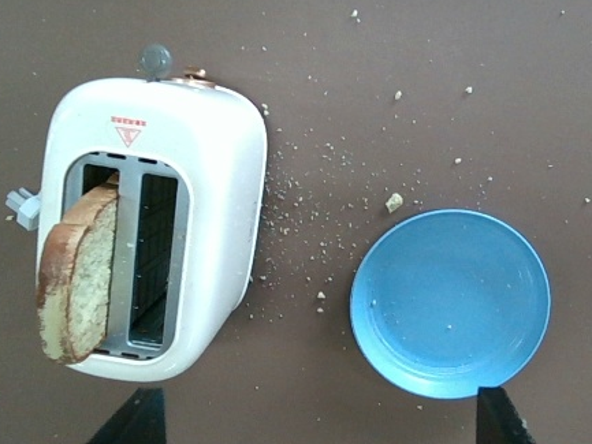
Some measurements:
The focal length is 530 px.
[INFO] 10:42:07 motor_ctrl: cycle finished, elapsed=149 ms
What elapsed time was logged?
149 ms

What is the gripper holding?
The gripper isn't holding anything.

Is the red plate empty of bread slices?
The plate is blue, and yes.

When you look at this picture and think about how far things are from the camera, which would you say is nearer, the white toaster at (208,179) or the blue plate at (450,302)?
That's the white toaster.

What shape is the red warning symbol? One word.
Triangle

